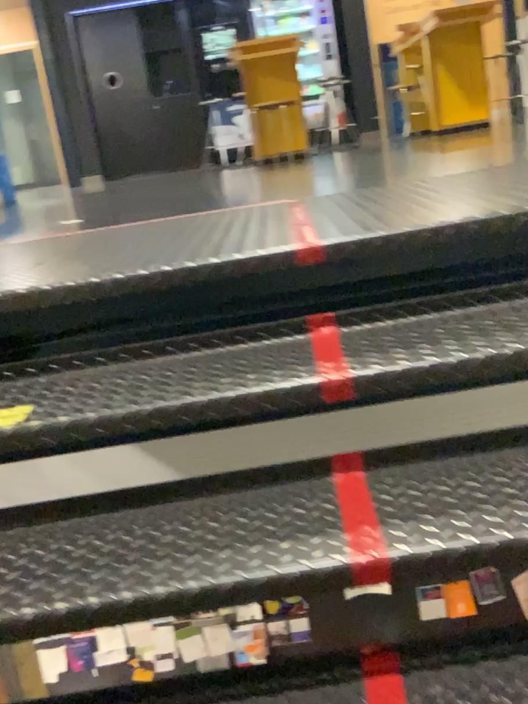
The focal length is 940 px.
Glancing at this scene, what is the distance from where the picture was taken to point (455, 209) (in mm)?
1912

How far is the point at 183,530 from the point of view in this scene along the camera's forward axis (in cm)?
139

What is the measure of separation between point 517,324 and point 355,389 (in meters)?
0.33

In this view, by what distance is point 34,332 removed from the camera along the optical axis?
1896 mm

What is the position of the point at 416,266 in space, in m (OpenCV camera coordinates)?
(0.30, -0.17, 1.83)

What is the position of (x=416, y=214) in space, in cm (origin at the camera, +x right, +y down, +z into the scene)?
(32, -29, 198)

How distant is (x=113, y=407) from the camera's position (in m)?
1.51

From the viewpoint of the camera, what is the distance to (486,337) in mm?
1534

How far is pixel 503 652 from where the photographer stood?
4.03 feet

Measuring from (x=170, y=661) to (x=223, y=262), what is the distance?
746 millimetres

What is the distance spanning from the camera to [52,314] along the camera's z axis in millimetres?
1816

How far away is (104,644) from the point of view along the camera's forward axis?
49.2 inches

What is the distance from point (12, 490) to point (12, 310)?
766 mm

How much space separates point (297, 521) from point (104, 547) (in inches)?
11.4

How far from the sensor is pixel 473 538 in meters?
1.21

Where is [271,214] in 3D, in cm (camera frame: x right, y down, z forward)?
(2, -36, 244)

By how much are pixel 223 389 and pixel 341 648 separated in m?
0.45
